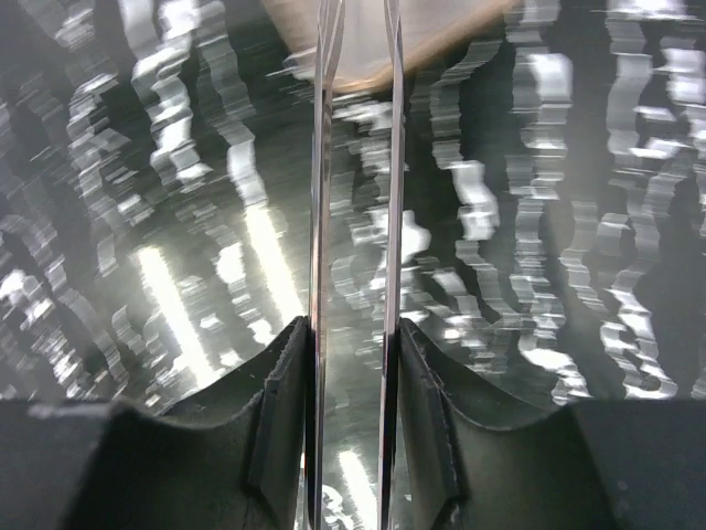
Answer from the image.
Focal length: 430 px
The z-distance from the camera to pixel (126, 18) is 27 centimeters.
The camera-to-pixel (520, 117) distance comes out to 26 centimeters.
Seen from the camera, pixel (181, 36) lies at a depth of 27 centimeters.
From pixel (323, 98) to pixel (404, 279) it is 13 centimeters.
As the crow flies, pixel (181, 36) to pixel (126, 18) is 4 centimeters.
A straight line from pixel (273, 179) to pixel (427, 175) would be 10 centimeters long.
